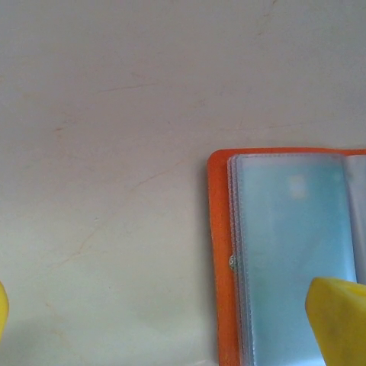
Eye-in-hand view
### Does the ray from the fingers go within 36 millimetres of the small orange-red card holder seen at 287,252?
No.

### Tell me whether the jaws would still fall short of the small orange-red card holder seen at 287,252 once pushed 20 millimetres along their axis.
Yes.

